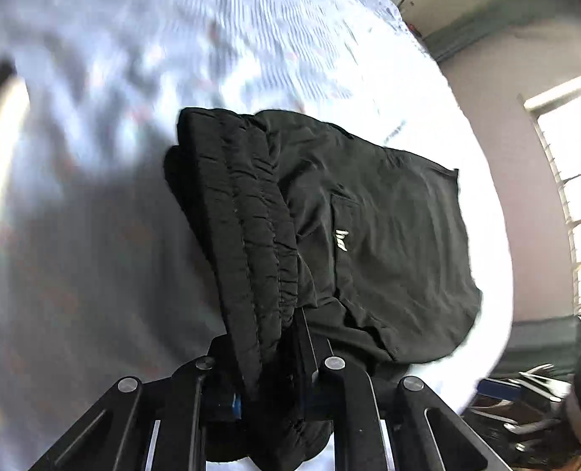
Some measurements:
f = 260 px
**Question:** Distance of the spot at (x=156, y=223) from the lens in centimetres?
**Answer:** About 13.3 centimeters

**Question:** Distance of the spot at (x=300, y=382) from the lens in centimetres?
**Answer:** About 7.1 centimeters

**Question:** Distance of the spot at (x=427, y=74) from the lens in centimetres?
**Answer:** About 58.4 centimeters

